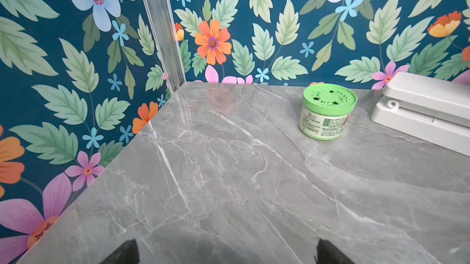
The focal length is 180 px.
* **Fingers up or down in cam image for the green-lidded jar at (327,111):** up
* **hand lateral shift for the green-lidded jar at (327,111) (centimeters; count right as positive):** 13
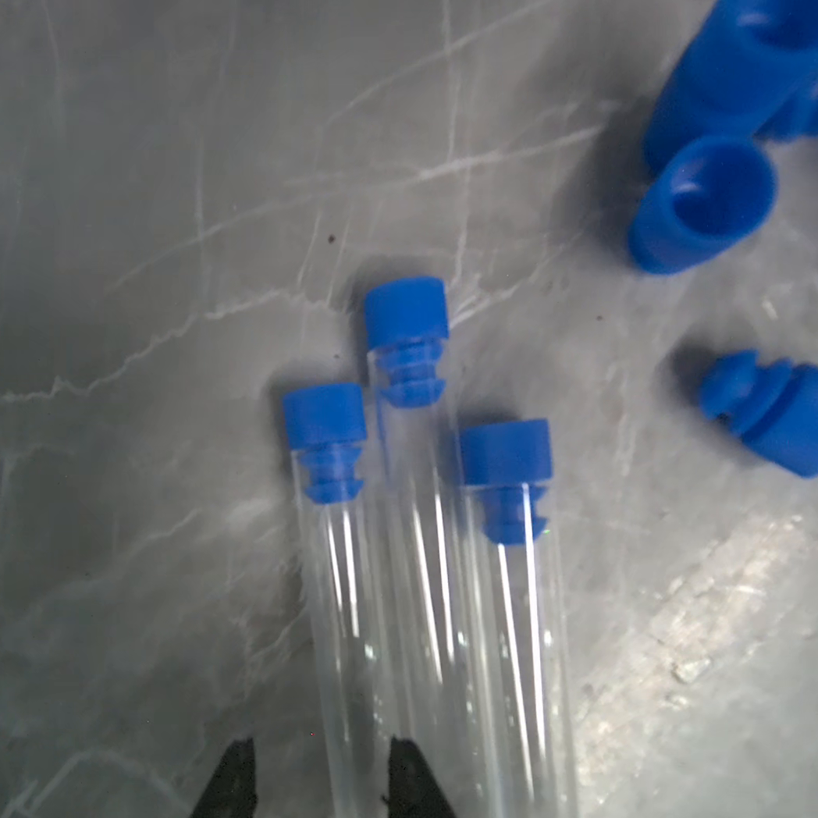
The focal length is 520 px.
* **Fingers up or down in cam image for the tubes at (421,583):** up
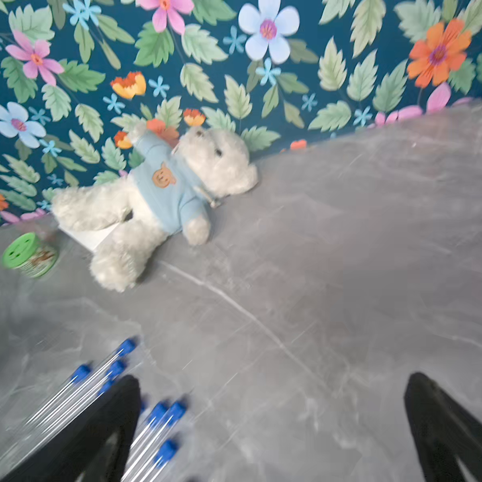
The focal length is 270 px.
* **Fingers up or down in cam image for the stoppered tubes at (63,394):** down
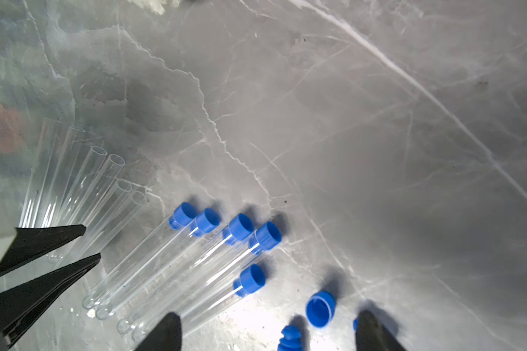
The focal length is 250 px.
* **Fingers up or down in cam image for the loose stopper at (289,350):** down
